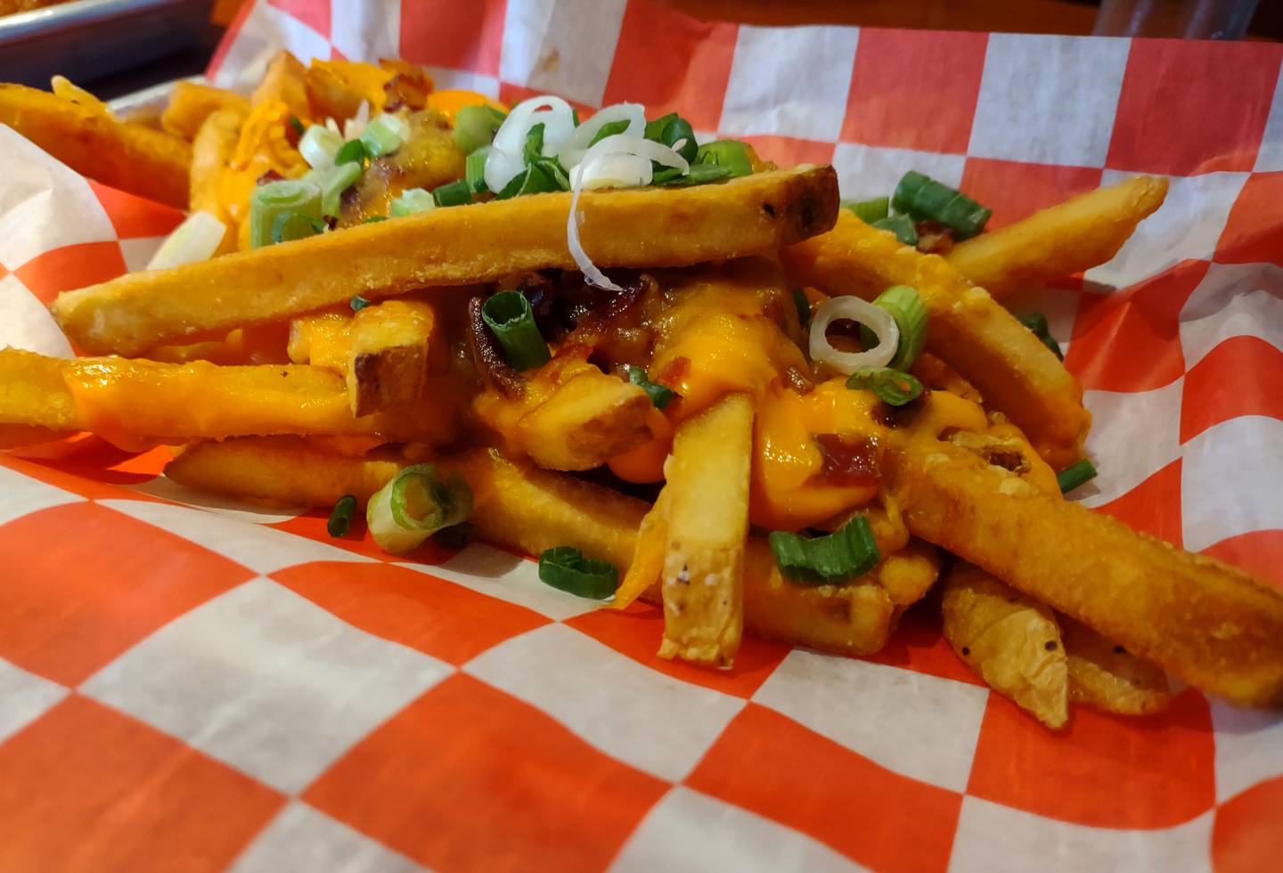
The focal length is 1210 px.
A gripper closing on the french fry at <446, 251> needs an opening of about 10 mm.
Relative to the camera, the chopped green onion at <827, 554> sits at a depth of 155 mm.
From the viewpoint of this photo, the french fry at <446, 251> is 164 mm away.
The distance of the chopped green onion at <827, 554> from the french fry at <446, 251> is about 65 mm.
